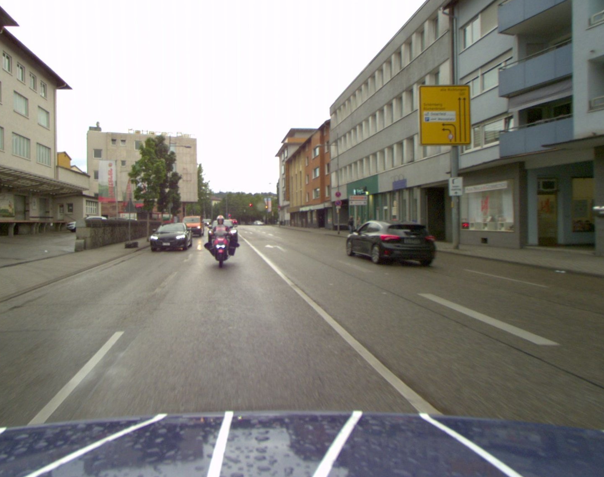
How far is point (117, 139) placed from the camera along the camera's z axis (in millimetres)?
55233

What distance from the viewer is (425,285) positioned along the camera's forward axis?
964 centimetres

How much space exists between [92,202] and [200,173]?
34.5m

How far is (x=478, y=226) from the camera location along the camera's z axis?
2174cm

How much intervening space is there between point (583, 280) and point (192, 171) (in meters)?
57.9

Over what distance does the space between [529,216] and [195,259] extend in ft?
47.8

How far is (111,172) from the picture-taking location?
24905 millimetres

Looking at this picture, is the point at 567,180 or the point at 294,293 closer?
the point at 294,293

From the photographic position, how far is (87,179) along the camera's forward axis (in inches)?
1890

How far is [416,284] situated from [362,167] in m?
28.6

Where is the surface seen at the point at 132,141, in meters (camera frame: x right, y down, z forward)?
(-27.44, -15.54, 56.16)

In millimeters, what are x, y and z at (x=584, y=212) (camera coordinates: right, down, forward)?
(12024, -1224, 19479)

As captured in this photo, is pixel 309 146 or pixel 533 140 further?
pixel 309 146

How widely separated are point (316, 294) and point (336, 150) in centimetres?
3802

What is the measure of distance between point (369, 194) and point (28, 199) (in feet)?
110

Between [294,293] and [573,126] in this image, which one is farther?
[573,126]

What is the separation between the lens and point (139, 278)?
1031cm

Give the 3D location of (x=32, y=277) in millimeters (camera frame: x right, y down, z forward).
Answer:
(-7943, 1175, 9916)

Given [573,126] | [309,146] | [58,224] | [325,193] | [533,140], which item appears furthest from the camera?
[309,146]

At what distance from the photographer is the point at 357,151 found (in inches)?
1476

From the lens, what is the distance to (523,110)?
18.5 m

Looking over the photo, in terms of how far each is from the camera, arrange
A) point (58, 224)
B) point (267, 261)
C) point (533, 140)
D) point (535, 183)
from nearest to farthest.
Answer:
point (267, 261) → point (533, 140) → point (535, 183) → point (58, 224)

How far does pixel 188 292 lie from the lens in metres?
8.47
